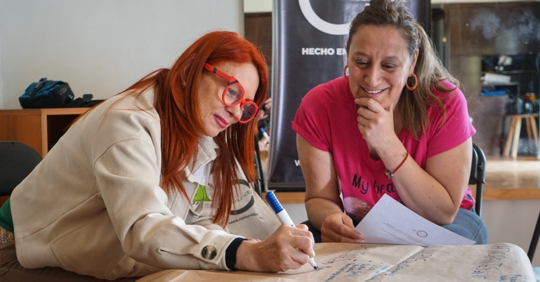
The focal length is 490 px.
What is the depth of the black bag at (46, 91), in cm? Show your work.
Edges: (18, 98), (74, 96)
Actual span ≈ 28.8 cm
Span in pixels = √((74 − 18)² + (98 − 96)²) = 56 px
Depth = focal length × actual span / span in pixels = 490 × 28.8 / 56 = 252.0 cm
